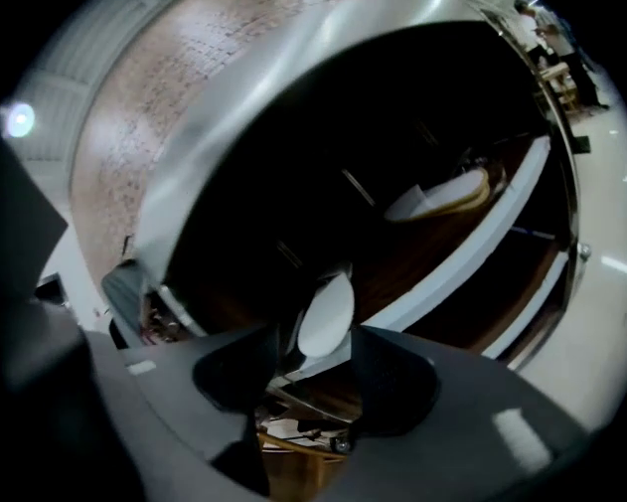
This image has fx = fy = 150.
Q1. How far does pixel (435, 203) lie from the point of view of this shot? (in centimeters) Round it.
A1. approx. 21 centimeters

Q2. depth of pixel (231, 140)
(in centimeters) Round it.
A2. approx. 10 centimeters

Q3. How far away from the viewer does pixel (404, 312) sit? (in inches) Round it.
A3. approx. 6 inches

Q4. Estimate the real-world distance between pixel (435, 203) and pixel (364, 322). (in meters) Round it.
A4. approx. 0.23 meters

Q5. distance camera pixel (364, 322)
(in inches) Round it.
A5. approx. 7 inches

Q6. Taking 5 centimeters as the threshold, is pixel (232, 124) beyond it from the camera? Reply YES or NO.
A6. YES

